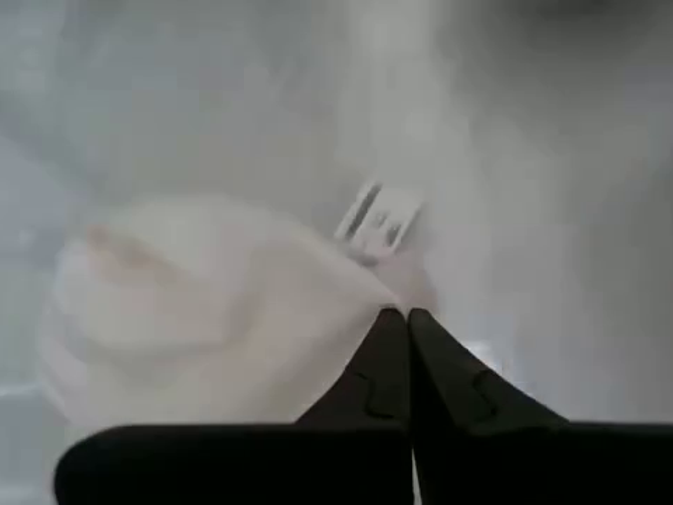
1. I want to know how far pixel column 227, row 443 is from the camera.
About 1.3 inches.
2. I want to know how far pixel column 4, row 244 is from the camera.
About 10.5 inches.
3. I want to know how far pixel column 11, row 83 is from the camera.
About 11.8 inches.
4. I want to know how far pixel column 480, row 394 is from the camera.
About 2.5 inches.
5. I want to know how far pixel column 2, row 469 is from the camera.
About 8.9 inches.
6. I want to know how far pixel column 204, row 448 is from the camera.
About 1.3 inches.
